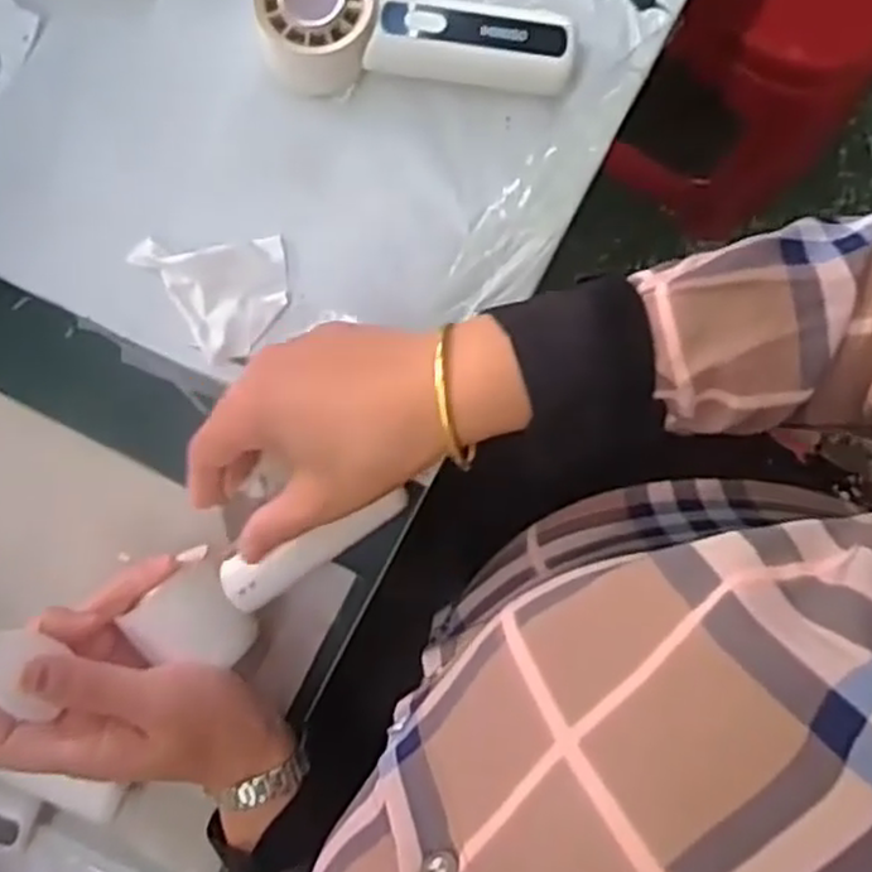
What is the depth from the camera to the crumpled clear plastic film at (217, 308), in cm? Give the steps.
Edge pixels: (127, 259), (286, 259)
True size across the line of sight: about 8.5 cm
Apparent size = 286 - 127 = 159 px
Focal length: about 890 px
Depth = focal length * true size / apparent size = 890 * 8.5 / 159 = 47.6 cm
